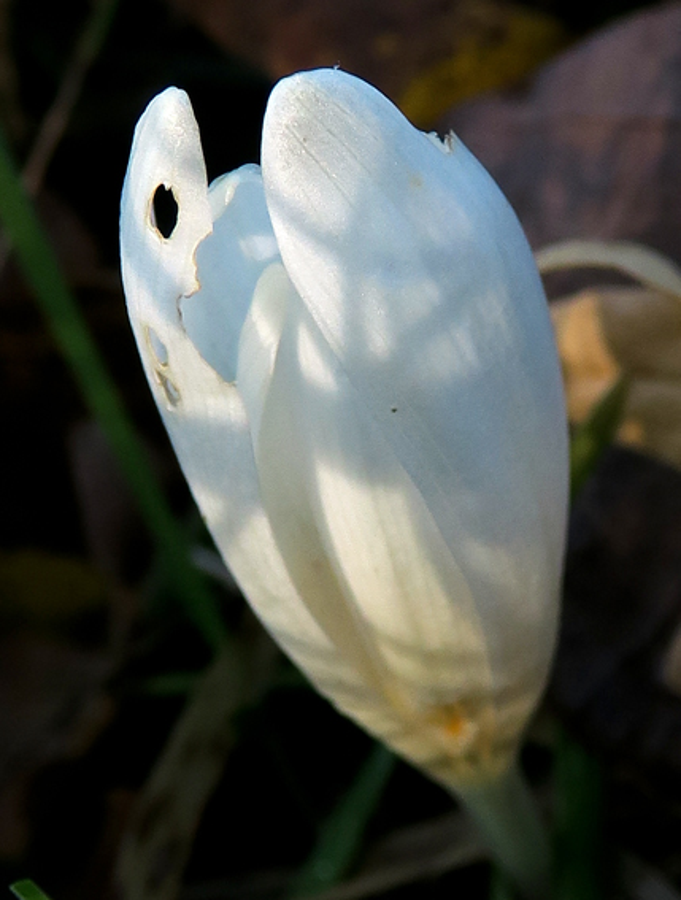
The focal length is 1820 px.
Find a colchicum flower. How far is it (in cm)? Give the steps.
Position in the image: (362, 407)
Edge pixels: (267, 108), (489, 781)
Size in the image = √((489 − 267)² + (781 − 108)²) = 709 px
Actual size ≈ 4.8 cm
Depth = focal length × actual size ÷ size in the image = 1820 × 4.8 ÷ 709 = 12.3 cm
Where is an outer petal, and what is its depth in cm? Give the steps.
Position in the image: (434, 337)
Edge pixels: (319, 70), (538, 689)
Size in the image = √((538 − 319)² + (689 − 70)²) = 657 px
Actual size ≈ 4.3 cm
Depth = focal length × actual size ÷ size in the image = 1820 × 4.3 ÷ 657 = 11.9 cm
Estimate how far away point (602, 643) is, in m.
0.17
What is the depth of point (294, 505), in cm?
12.9
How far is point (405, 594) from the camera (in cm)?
12.9
